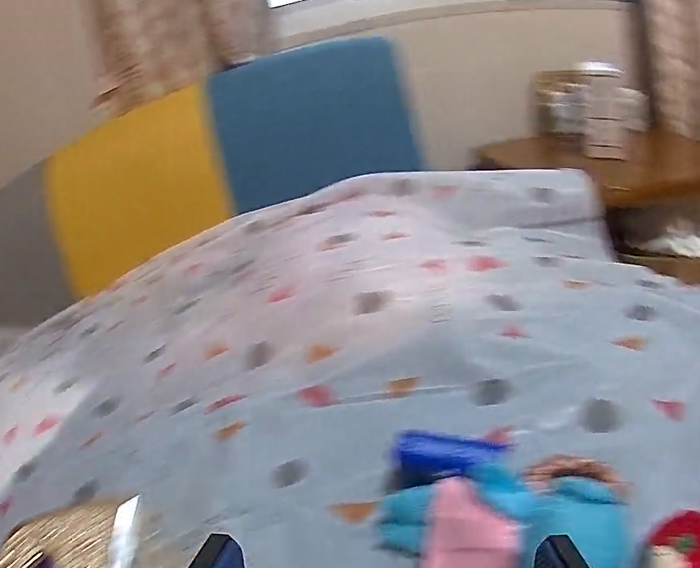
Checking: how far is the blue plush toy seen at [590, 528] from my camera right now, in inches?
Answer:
Close to 8.0in.
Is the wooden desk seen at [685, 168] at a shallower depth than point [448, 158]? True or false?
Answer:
True
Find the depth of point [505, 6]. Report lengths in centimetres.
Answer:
Looks like 114.9cm.
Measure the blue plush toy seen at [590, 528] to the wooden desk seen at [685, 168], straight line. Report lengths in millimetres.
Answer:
Estimated: 889mm.
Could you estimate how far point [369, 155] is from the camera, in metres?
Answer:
The depth is 0.956m.
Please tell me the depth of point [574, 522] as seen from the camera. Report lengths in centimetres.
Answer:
Its depth is about 20.8cm.
